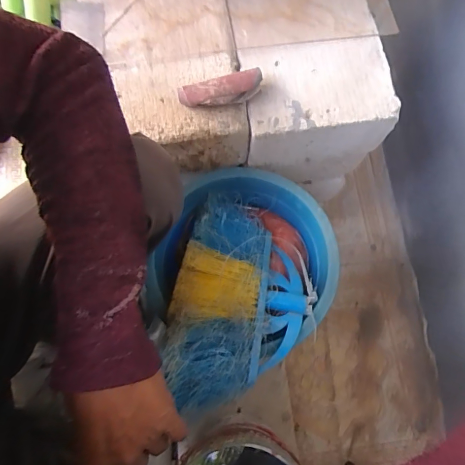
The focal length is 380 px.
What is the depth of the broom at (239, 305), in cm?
48.8
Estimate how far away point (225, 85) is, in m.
0.464
